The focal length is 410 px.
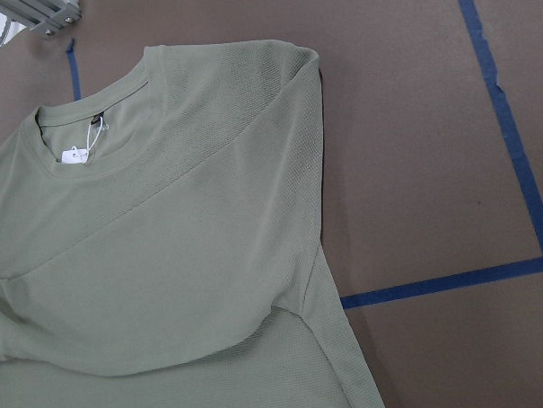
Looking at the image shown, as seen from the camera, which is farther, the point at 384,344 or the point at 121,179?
the point at 121,179

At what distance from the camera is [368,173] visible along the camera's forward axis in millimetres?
340

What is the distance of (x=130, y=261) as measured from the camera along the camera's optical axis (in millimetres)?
421

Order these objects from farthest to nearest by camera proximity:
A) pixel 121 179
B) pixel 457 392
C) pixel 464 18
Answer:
pixel 121 179, pixel 464 18, pixel 457 392

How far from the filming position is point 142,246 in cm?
41.8

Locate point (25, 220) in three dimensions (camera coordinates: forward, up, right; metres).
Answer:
(0.488, -0.020, -0.291)

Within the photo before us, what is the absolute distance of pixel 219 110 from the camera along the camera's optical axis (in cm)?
40.0

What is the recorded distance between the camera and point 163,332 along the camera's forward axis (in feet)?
1.293

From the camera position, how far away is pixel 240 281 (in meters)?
0.366

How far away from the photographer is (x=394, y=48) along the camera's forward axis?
34.2cm

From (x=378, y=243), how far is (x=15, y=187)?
0.434 metres

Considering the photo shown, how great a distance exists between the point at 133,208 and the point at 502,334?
0.345 meters

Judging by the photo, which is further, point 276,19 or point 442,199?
point 276,19

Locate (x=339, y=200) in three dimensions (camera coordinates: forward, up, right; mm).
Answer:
(347, 3, 57)

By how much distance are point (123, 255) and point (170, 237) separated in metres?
0.060

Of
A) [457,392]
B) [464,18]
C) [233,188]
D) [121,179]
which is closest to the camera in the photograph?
[457,392]

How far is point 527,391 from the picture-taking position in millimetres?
283

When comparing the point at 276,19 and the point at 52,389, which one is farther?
the point at 52,389

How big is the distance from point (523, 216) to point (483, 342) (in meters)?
0.095

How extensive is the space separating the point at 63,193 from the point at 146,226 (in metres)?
0.127

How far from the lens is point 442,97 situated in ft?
1.064

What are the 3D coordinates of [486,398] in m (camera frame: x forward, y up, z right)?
(0.292, -0.137, 0.152)

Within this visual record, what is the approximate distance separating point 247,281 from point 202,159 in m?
0.126
